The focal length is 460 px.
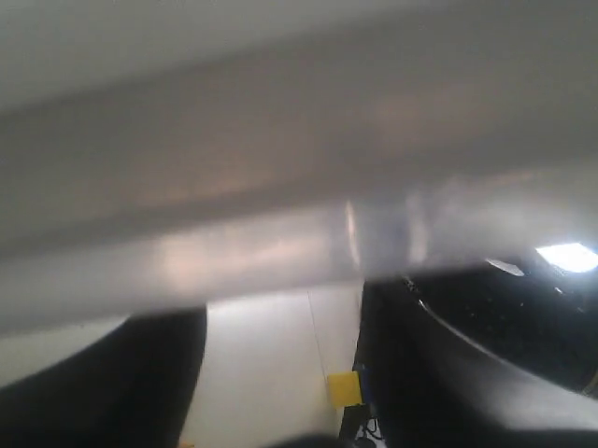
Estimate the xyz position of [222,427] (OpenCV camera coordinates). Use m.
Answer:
(-0.071, 0.214, 0.443)

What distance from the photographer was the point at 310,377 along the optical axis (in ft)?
2.568

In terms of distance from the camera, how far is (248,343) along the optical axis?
0.546 meters

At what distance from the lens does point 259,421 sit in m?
0.532

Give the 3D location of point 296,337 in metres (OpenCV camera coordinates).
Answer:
(-0.001, 0.219, 0.750)

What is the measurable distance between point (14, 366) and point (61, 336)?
1.41 inches

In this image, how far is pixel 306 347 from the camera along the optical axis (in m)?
0.800

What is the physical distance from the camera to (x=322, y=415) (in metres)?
0.812

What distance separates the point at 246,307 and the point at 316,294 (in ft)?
1.316

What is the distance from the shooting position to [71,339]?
282 millimetres

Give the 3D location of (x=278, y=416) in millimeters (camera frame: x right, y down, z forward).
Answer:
(-23, 277, 600)

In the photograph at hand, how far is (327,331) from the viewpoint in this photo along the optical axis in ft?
3.201

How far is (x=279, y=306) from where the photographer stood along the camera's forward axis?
697 mm

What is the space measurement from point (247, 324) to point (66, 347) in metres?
0.297

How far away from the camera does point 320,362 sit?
34.11 inches
